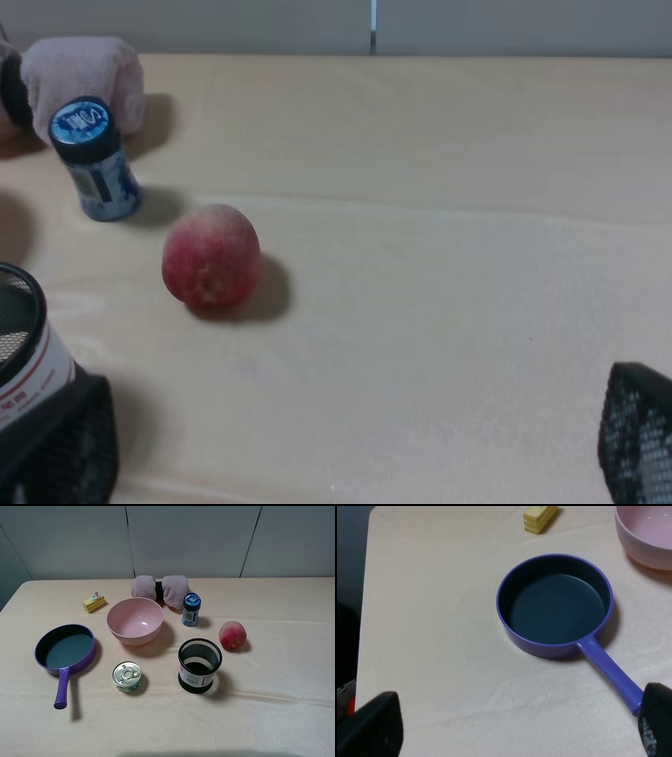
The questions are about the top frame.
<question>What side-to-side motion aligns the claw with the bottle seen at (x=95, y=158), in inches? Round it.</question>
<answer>7 left</answer>
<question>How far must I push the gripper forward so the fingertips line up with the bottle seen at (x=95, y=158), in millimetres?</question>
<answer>362</answer>
